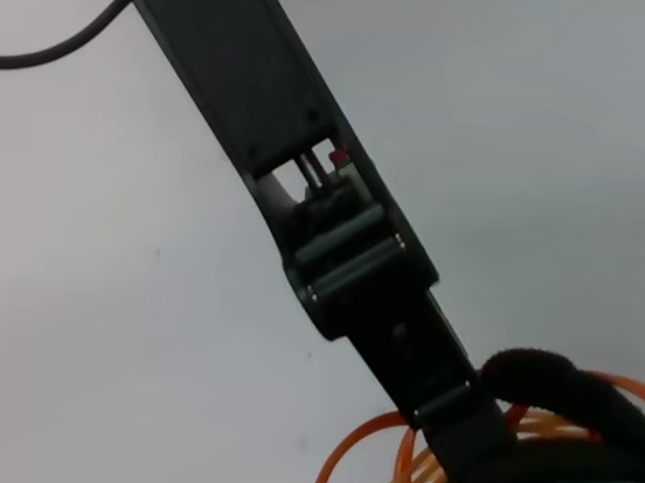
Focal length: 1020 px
which nearer point (x=58, y=375) vs point (x=187, y=9) = point (x=187, y=9)
point (x=569, y=73) distance from lens = 41.5 cm
nearest pick (point (x=314, y=274), point (x=215, y=373)) = point (x=314, y=274)
